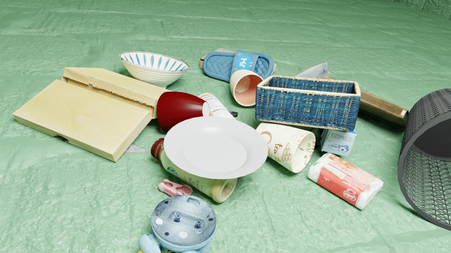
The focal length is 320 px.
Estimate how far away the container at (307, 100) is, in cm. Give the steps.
Opposite edges: (255, 98), (359, 106)
Real span across the line of sight ≈ 20.9 cm
Span in pixels = √((359 − 255)² + (106 − 98)²) = 104 px
Depth = focal length × real span / span in pixels = 320 × 20.9 / 104 = 64.3 cm
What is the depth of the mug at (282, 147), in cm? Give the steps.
Opposite edges: (256, 129), (315, 144)
Real span across the line of sight ≈ 12.0 cm
Span in pixels = √((315 − 256)² + (144 − 129)²) = 61 px
Depth = focal length × real span / span in pixels = 320 × 12.0 / 61 = 63.0 cm
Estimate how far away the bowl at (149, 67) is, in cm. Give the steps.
Opposite edges: (119, 54), (182, 74)
Real span across the line of sight ≈ 17.2 cm
Span in pixels = √((182 − 119)² + (74 − 54)²) = 66 px
Depth = focal length × real span / span in pixels = 320 × 17.2 / 66 = 83.4 cm
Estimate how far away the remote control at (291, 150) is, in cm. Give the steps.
Opposite edges: (268, 152), (313, 150)
Real span across the line of sight ≈ 9.5 cm
Span in pixels = √((313 − 268)² + (152 − 150)²) = 45 px
Depth = focal length × real span / span in pixels = 320 × 9.5 / 45 = 67.6 cm
